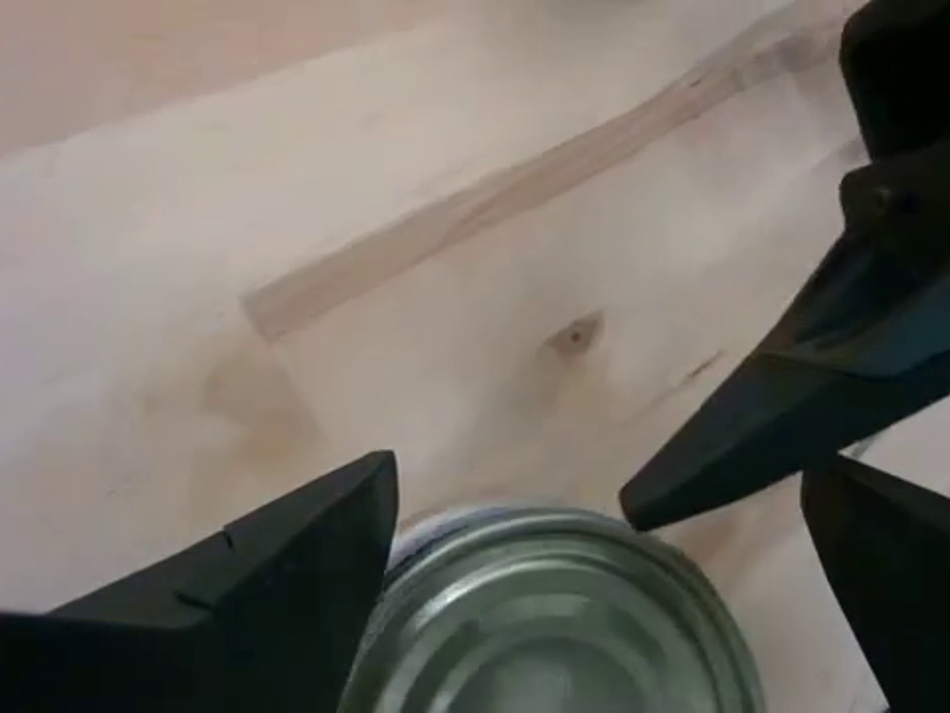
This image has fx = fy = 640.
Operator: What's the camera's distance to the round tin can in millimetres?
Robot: 119mm
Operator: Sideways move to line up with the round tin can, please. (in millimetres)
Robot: Left: 10mm
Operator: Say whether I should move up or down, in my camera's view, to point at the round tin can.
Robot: Down
